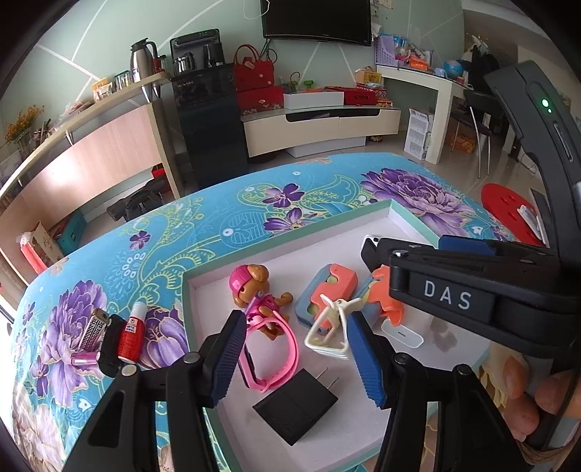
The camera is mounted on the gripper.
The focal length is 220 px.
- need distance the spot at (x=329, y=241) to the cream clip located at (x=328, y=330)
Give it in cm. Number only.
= 13
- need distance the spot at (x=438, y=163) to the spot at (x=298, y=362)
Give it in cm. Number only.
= 195
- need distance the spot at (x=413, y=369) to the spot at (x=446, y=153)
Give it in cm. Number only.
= 238
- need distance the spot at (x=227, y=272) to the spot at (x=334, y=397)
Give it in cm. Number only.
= 17
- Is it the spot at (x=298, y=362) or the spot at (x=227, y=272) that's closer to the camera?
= spot at (x=298, y=362)
